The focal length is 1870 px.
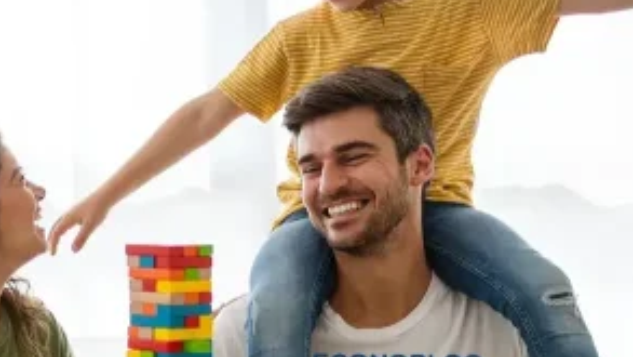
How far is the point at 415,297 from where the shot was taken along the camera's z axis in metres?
2.58

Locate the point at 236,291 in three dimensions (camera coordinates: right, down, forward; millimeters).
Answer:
(-199, 281, 4661)

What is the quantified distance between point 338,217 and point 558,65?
2.28 m

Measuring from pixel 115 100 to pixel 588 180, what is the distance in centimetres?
121

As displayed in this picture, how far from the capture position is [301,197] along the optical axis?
108 inches

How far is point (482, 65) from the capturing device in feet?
9.05

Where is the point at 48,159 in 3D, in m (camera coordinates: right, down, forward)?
(-0.69, -0.05, 4.77)

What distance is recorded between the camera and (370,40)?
2.75m

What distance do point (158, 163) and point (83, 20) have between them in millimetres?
1981

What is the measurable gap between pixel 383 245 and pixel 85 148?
7.75ft

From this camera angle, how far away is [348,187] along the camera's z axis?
2469 millimetres

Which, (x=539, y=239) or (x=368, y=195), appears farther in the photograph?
(x=539, y=239)

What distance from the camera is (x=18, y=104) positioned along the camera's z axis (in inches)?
188

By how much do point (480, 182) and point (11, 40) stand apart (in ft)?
4.11

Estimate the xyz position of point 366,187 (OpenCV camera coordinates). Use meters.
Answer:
(0.07, 0.01, 2.47)

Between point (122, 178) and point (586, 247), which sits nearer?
point (122, 178)

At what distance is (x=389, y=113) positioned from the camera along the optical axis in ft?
8.26

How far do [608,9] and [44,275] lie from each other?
2.35m

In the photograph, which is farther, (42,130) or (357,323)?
(42,130)

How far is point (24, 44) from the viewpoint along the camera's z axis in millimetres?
4785

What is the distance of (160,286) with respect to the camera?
2117mm
